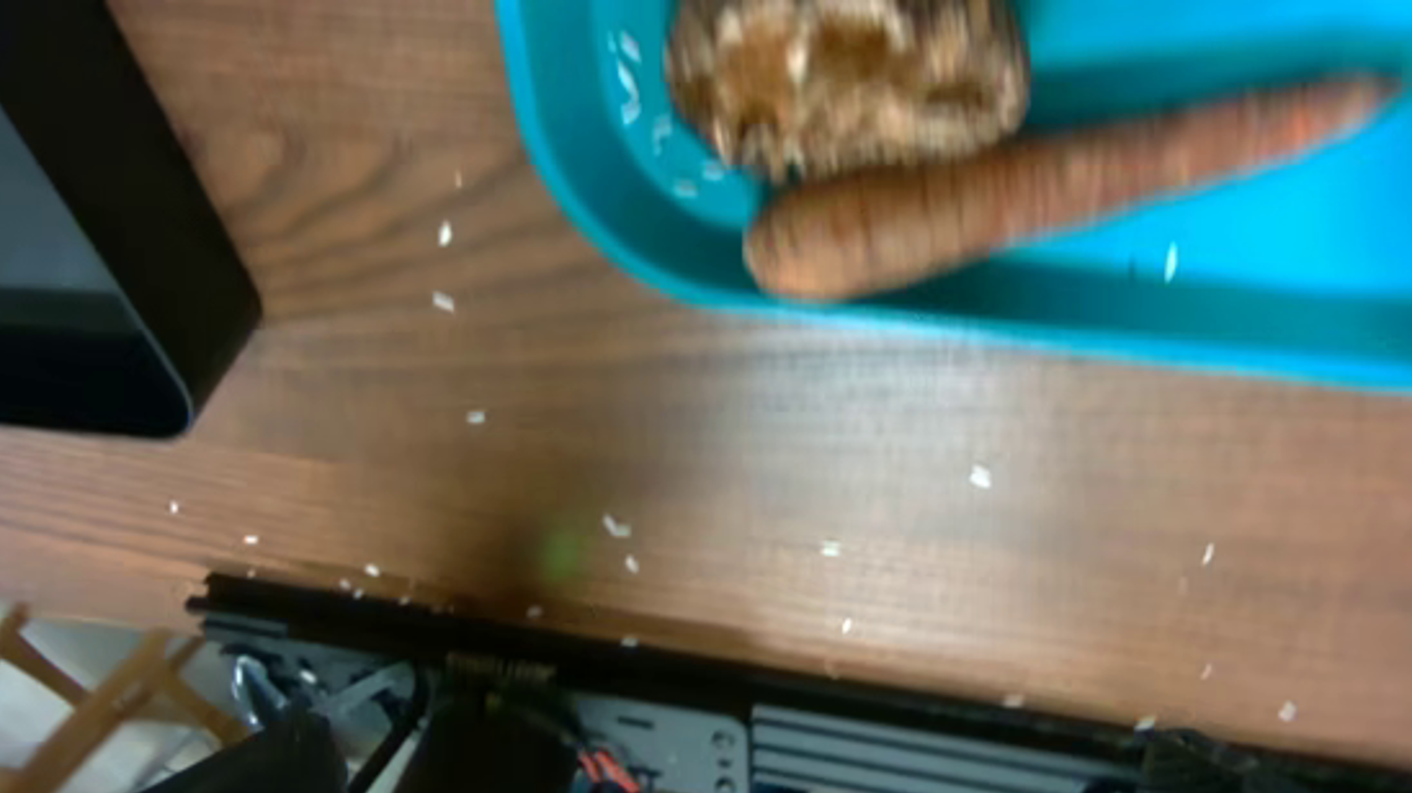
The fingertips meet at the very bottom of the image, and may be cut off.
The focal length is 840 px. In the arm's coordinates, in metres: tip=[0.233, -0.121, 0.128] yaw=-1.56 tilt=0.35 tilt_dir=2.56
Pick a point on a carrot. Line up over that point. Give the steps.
Carrot: pixel (859, 233)
Spot straight below the gripper: (847, 276)
Gap right in the image ≈ 0.001 m
Gap up in the image ≈ 0.010 m
Image right, in the arm's axes = (cos(yaw), sin(yaw)) = (cos(-1.56), sin(-1.56)) = (0.011, -1.000)
Image up, in the arm's axes = (-sin(yaw), cos(yaw)) = (1.000, 0.011)
Move = gap right · image right + gap up · image up = 0.001 · (0.011, -1.000) + 0.010 · (1.000, 0.011) = (0.010, -0.001) m
New position = tip + move = (0.233, -0.121) + (0.010, -0.001) = (0.243, -0.122) m
Distance to move = √(0.010² + (-0.001)²) = 0.010 m
Already lined up (within 0.02 m)? 0.010 < 0.02, so yes
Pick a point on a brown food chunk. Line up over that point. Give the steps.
Brown food chunk: pixel (825, 86)
Spot straight below the gripper: (847, 276)
Gap right in the image ≈ -0.008 m
Gap up in the image ≈ 0.037 m
Image right, in the arm's axes = (cos(yaw), sin(yaw)) = (cos(-1.56), sin(-1.56)) = (0.011, -1.000)
Image up, in the arm's axes = (-sin(yaw), cos(yaw)) = (1.000, 0.011)
Move = gap right · image right + gap up · image up = -0.008 · (0.011, -1.000) + 0.037 · (1.000, 0.011) = (0.037, 0.008) m
New position = tip + move = (0.233, -0.121) + (0.037, 0.008) = (0.270, -0.113) m
Distance to move = √(0.037² + 0.008²) = 0.038 m
Already lined up (within 0.02 m)? 0.038 ≥ 0.02, so no
